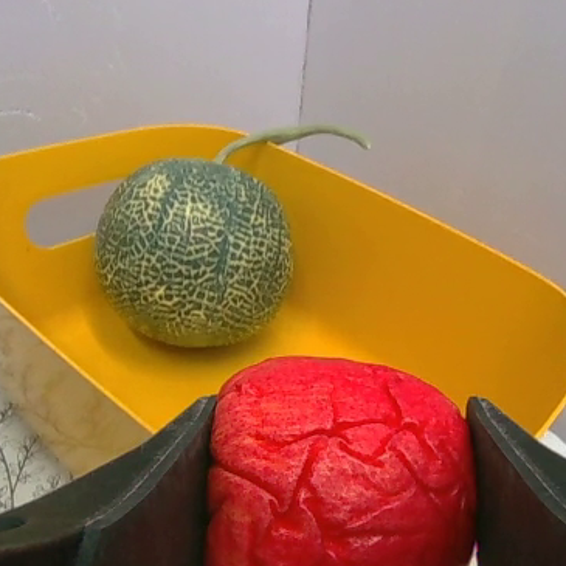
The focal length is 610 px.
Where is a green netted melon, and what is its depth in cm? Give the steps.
Position in the image: (191, 244)
Edges: (136, 172), (292, 258)
Size in pixels = √((292 − 136)² + (258 − 172)²) = 178 px
Physical size ≈ 9.9 cm
Distance from the camera = focal length × physical size ÷ size in pixels = 610 × 9.9 ÷ 178 = 33.9 cm
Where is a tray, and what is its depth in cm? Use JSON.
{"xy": [394, 289], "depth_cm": 37.6}
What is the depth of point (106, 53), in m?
0.406
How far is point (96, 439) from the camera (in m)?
0.233
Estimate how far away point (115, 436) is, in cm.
21.7
